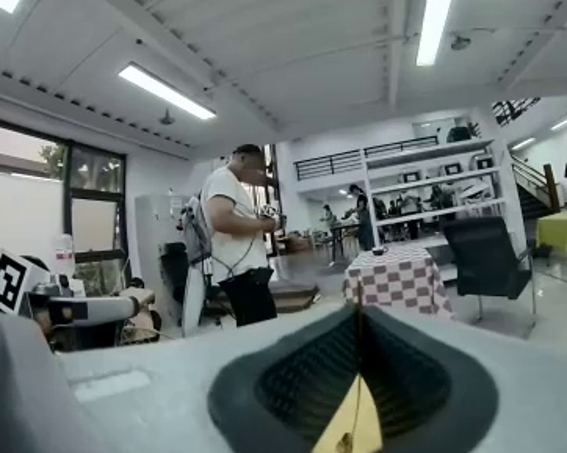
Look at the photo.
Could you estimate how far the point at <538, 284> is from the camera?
Depth: 1.70 m.
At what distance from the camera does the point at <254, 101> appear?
3.26 m or so.
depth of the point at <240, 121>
Roughly 3.92 m.
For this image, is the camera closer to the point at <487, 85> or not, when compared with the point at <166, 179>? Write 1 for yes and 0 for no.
1
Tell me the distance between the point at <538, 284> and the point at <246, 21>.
About 4.17 m.
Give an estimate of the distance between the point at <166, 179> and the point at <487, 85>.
6.14 m
